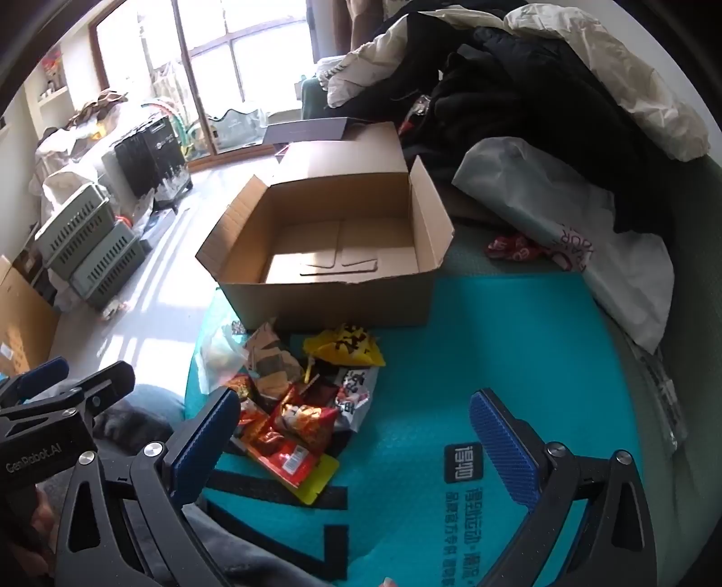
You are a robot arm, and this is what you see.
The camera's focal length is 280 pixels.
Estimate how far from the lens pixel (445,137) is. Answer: 378mm
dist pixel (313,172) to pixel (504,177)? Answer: 300mm
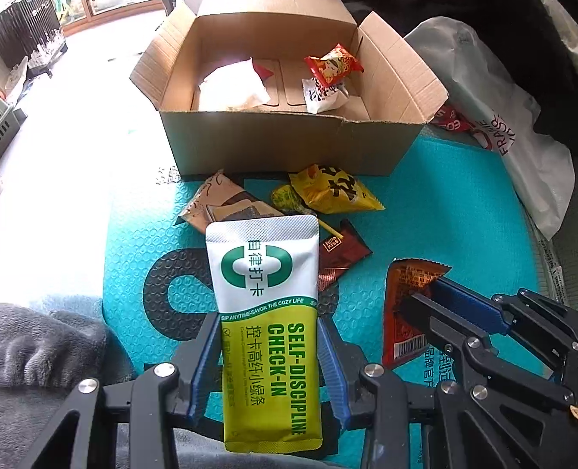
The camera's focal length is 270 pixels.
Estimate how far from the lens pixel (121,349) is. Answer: 155mm
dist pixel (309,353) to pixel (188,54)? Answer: 323mm
